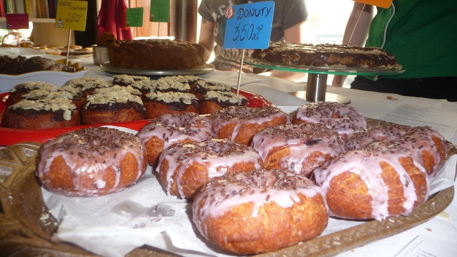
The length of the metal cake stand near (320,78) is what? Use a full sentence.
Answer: The span of the metal cake stand near (320,78) along its longest direction is 29 cm.
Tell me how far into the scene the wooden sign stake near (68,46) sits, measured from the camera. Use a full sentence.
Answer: The range from the camera to the wooden sign stake near (68,46) is 86 cm.
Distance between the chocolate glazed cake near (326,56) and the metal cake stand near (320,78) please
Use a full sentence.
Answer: The straight-line distance between the chocolate glazed cake near (326,56) and the metal cake stand near (320,78) is 10 cm.
